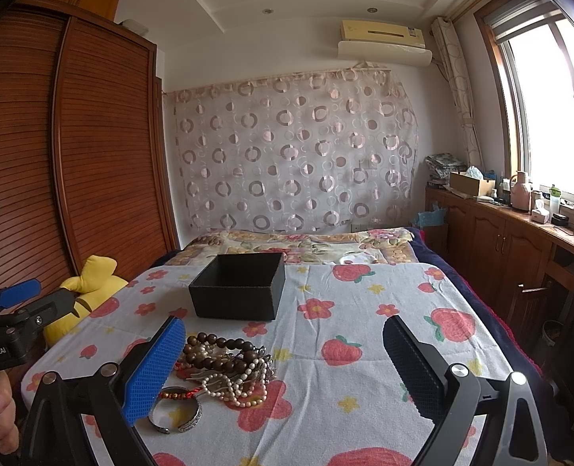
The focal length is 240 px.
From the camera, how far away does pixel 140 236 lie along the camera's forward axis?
113.4cm

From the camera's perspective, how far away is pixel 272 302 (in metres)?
0.32

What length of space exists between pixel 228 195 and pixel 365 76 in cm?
171.6

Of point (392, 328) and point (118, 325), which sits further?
point (118, 325)

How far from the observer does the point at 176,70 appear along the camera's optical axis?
1.95 m

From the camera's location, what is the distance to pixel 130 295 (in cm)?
42.5

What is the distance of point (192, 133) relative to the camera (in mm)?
2101

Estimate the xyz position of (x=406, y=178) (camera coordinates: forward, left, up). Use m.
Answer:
(2.008, -1.083, 0.515)

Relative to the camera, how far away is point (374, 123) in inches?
75.47

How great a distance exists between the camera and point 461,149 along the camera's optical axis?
6.101 feet

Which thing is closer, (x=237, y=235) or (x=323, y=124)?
(x=237, y=235)

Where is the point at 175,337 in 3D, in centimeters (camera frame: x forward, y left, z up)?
(9.1, 4.9, -4.4)

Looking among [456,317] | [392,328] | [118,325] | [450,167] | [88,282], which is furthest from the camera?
[450,167]

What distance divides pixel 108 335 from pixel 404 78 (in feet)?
8.52

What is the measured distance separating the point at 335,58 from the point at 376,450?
2.47 metres

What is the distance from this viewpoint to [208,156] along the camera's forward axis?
2153mm

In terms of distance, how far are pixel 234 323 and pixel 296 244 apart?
3.580ft

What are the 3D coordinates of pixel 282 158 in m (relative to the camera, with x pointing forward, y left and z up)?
(2.110, 0.039, 0.663)

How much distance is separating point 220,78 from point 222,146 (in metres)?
0.71

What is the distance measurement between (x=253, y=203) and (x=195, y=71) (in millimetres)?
1528

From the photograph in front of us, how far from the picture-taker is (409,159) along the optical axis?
195.9 cm

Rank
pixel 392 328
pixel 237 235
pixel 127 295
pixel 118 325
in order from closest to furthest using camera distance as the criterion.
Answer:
pixel 392 328 < pixel 118 325 < pixel 127 295 < pixel 237 235

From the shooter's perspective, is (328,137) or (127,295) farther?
(328,137)
